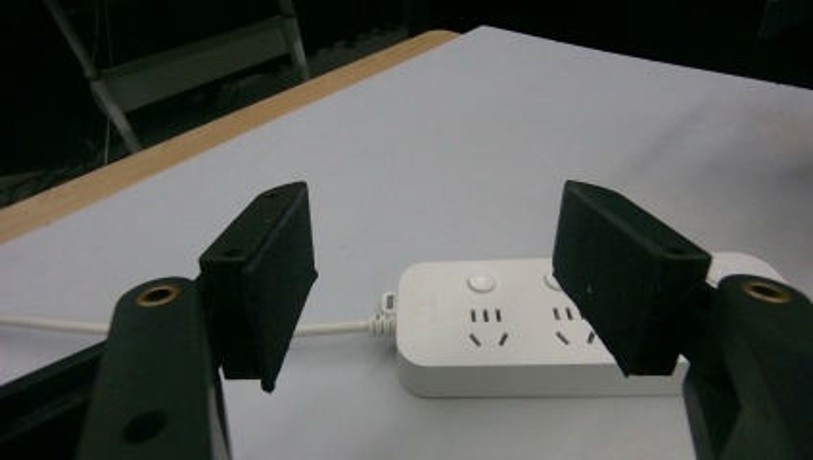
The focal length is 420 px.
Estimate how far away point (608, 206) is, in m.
0.093
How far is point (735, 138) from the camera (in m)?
0.375
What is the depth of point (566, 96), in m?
0.460
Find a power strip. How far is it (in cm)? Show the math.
Pixel: (499, 324)
Edges: (542, 259), (542, 395)
Size in the image = 395 - 259 = 136 px
Physical size: about 7.4 cm
Distance = focal length * physical size / size in the image = 420 * 7.4 / 136 = 22.9 cm
